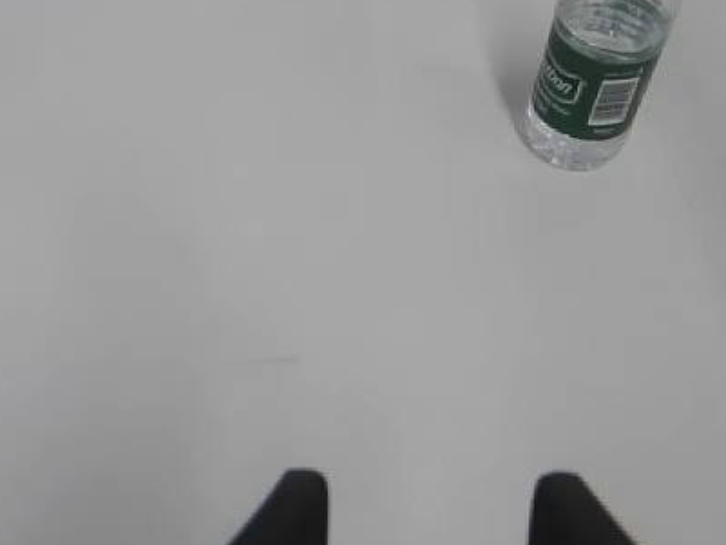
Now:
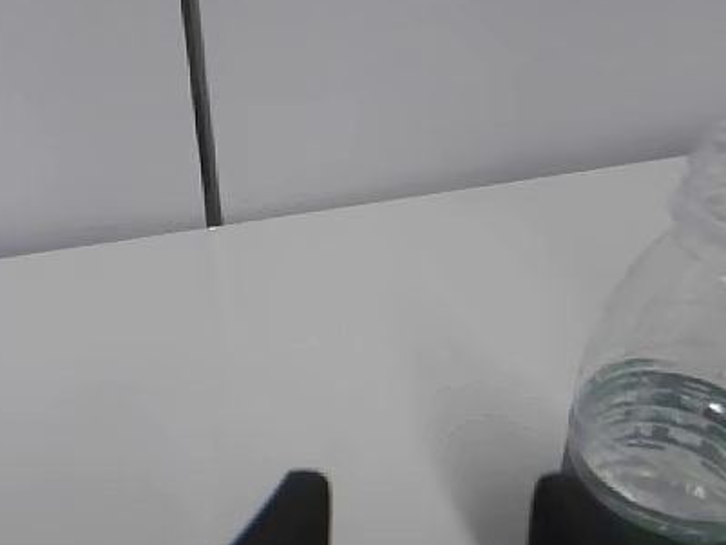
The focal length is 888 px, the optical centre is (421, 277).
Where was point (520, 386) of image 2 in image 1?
[553, 20]
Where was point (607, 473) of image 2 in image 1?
[569, 25]
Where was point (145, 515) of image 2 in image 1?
[316, 45]
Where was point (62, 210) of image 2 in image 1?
out of view
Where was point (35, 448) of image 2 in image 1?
[252, 0]
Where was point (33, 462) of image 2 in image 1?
[251, 8]
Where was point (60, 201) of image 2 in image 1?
out of view
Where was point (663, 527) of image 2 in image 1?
[590, 54]
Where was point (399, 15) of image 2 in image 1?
out of view
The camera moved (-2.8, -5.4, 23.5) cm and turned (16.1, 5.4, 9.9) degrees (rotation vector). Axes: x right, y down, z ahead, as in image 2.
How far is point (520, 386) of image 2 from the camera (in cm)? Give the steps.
In image 1: (553, 20)
Lens distortion: small
With the camera's turn undone = (553, 20) rotated by (-16.1, -5.4, -9.9) degrees = (442, 266)
Shift in y = 266 - 386 = -120 px
Pixels from centre = 266 - 277 = -11 px
Depth = (focal length * move down - pixels from centre * move ahead) / shift = (888 * (-5.4) - (-11) * 23.5) / (-120) = (-4795.2 - (-258.5)) / (-120) = -4536.7 / (-120) = 37.8 cm
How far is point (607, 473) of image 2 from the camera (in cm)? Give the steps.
In image 1: (569, 25)
Lens distortion: small
With the camera's turn undone = (569, 25) rotated by (-16.1, -5.4, -9.9) degrees = (458, 268)
Shift in y = 268 - 473 = -205 px
Pixels from centre = 268 - 277 = -9 px
Depth = (focal length * move down - pixels from centre * move ahead) / shift = (888 * (-5.4) - (-9) * 23.5) / (-205) = (-4795.2 - (-211.5)) / (-205) = -4583.7 / (-205) = 22.4 cm
